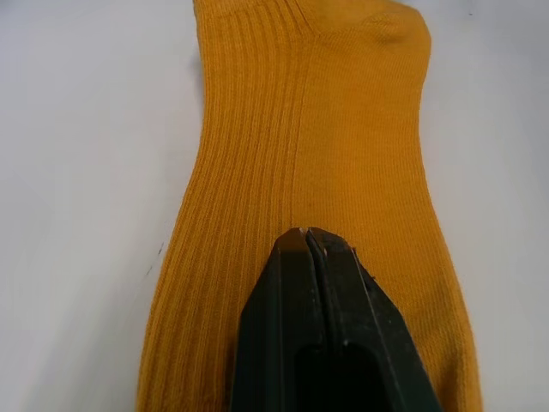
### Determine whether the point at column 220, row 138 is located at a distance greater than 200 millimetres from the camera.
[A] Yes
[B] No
B

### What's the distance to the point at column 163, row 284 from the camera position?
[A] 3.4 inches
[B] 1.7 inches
A

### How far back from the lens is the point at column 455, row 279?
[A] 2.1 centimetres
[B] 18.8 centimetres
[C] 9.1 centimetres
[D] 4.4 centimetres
C

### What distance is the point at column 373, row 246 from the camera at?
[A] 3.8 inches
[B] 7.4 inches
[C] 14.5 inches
A

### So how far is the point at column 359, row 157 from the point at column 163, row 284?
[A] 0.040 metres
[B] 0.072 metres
B

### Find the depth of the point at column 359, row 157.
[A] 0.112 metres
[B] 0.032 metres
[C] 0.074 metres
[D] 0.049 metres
A

